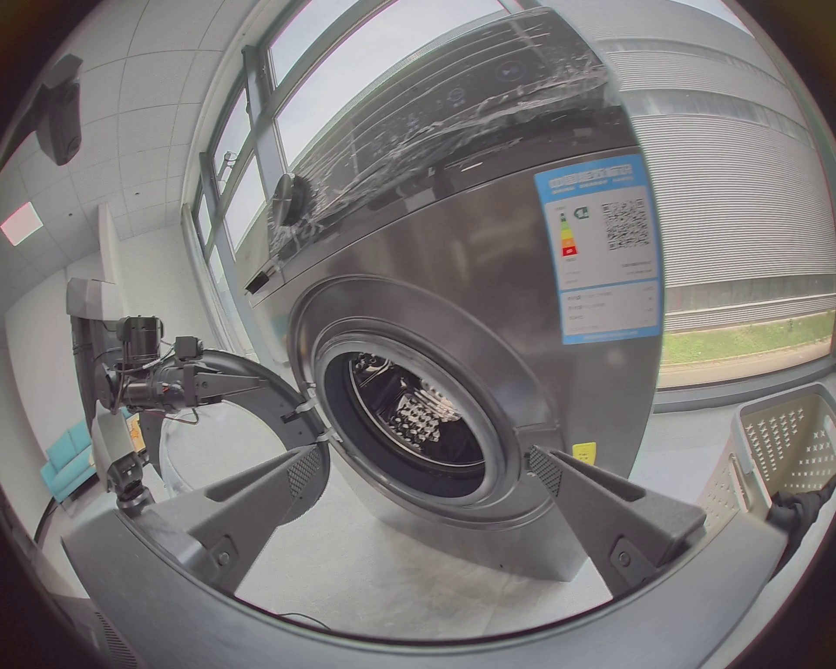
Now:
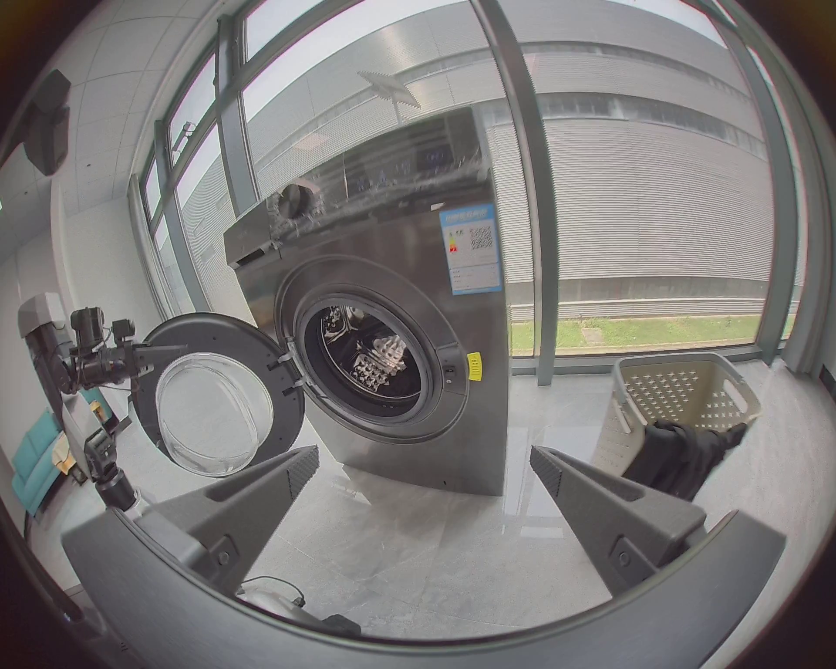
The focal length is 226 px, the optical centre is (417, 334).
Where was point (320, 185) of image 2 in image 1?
[321, 168]
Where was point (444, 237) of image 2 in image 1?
[548, 225]
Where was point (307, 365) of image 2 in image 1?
[331, 418]
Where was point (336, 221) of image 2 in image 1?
[344, 217]
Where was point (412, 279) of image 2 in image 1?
[482, 314]
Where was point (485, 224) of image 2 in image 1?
[633, 196]
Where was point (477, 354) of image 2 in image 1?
[591, 445]
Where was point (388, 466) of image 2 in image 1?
[432, 537]
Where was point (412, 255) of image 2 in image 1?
[481, 266]
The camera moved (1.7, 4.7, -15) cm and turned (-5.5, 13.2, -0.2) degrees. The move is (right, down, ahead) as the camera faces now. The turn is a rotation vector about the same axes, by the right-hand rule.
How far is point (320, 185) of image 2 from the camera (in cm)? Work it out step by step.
Same point in image 1: (321, 168)
Lens distortion: too large to triangulate
Estimated depth ≈ 28.4 cm
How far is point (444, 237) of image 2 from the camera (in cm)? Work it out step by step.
Same point in image 1: (548, 225)
Lens distortion: too large to triangulate
Estimated depth ≈ 27.2 cm
